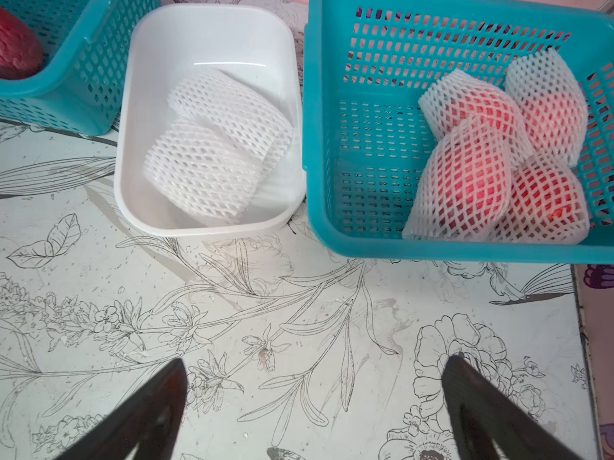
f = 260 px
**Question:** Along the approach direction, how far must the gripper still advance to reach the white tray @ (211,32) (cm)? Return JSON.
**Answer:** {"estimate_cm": 30.6}

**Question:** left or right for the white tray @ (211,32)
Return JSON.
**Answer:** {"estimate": "left"}

